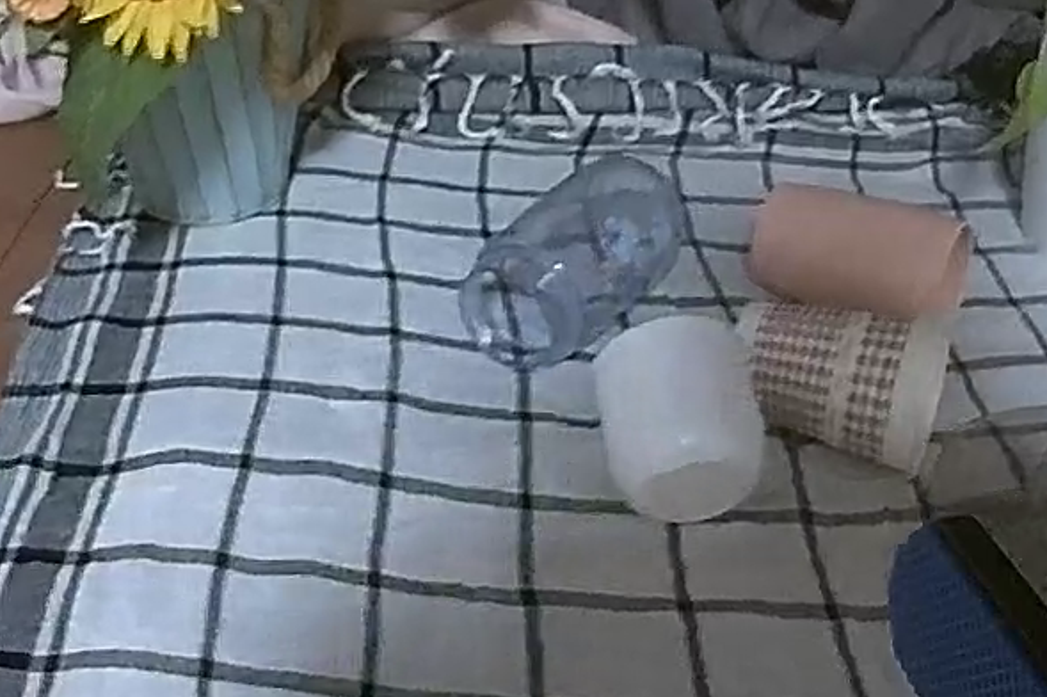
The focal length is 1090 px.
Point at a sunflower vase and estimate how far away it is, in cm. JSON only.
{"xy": [196, 6], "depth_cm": 46.9}
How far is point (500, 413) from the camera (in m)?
0.49
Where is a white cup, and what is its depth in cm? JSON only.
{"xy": [679, 424], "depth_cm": 40.7}
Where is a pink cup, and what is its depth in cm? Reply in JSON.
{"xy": [857, 249], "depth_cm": 50.9}
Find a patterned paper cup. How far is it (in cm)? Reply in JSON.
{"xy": [843, 374], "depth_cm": 43.6}
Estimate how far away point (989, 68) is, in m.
0.70
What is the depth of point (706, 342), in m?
0.43
